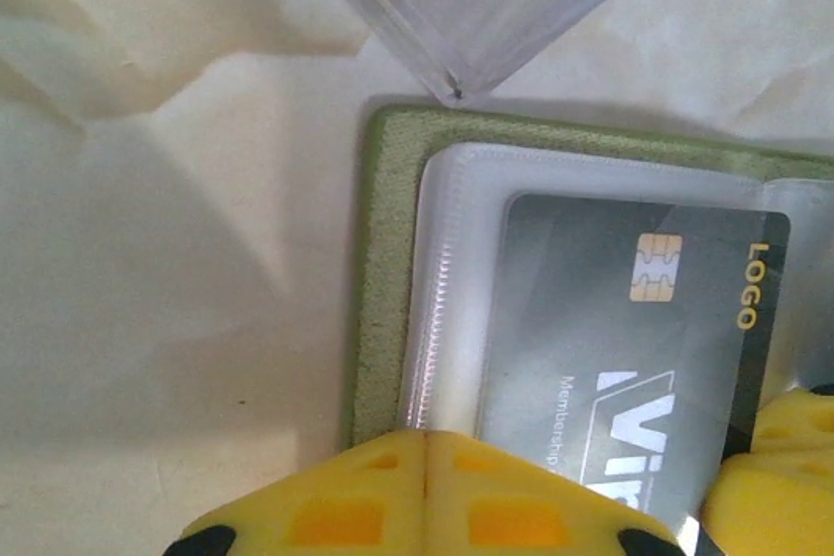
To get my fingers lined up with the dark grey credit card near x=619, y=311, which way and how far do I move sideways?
31 mm right
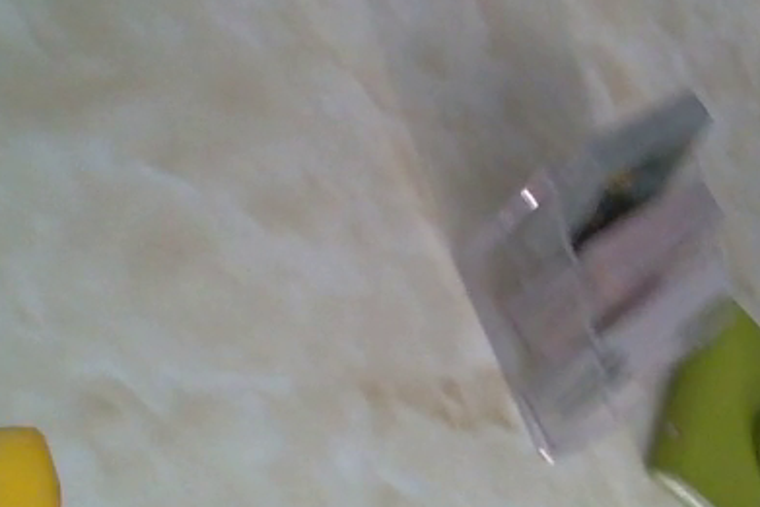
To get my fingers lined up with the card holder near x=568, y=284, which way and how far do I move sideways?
50 mm right
